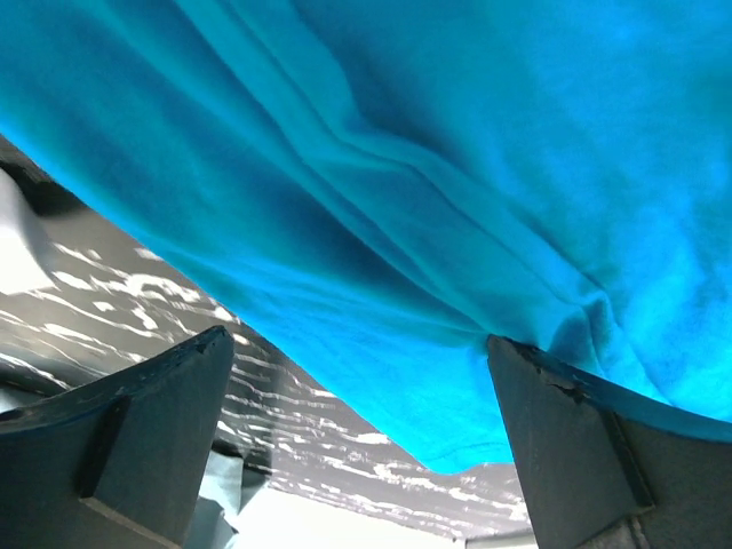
How far should the end effector advance along its axis to be level with the shirt located at <378, 149>? Use cm. Answer in a sentence. -> Only counting the approach direction, the shirt located at <378, 149> is forward of the fingertip plane by 0.9 centimetres.
Check whether the end effector's approach axis comes within 4 centimetres of the shirt located at <378, 149>. (yes/no) -> No
